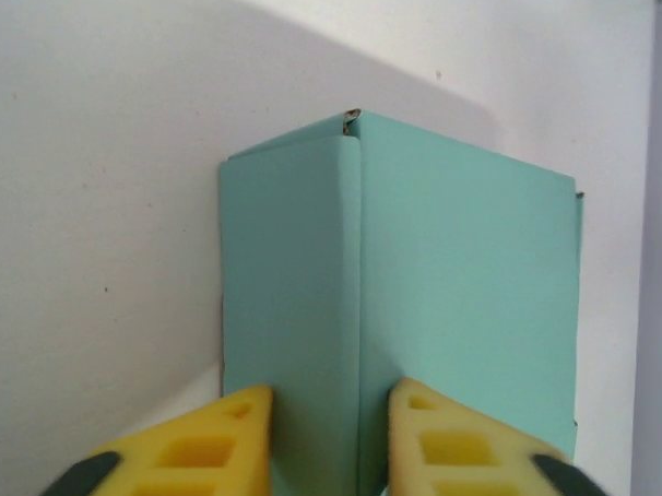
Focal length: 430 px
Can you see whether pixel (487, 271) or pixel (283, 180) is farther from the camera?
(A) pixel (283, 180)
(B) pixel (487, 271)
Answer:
(B)
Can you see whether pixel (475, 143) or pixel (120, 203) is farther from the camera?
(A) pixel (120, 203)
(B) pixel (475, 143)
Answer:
(B)
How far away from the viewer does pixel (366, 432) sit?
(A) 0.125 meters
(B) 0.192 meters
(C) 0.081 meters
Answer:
(C)
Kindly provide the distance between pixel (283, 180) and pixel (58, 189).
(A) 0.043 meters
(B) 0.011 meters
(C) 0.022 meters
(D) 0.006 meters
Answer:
(A)
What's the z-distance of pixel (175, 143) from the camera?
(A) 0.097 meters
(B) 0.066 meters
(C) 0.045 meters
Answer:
(A)
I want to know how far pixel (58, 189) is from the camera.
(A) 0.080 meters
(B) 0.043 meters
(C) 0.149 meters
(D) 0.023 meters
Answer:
(A)
